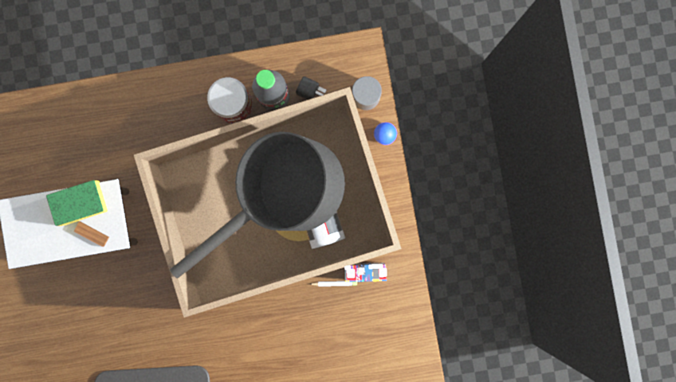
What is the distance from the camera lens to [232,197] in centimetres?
195.3

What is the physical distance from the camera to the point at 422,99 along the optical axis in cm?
280.5

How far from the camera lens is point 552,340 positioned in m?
2.485

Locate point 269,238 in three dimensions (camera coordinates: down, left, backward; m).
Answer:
(0.091, 0.133, -1.950)

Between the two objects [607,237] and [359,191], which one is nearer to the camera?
[607,237]

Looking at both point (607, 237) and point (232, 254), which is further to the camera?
point (232, 254)

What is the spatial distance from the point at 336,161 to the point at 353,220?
206mm

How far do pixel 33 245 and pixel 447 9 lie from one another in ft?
4.770

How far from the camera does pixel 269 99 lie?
1.813 metres

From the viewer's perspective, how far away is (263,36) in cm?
281.3

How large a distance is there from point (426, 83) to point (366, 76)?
86.7cm

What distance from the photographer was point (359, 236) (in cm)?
195.0

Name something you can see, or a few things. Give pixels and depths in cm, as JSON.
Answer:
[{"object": "pot", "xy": [280, 190], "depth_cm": 183.0}, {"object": "cylinder", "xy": [367, 92], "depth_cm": 188.2}]

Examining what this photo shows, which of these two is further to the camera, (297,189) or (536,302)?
(536,302)

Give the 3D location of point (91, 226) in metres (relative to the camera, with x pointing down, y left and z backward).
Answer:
(0.063, 0.437, -1.794)

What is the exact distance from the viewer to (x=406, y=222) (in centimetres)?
195.3

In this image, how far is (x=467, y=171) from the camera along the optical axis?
2.798 m

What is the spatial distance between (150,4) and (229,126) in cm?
115.2
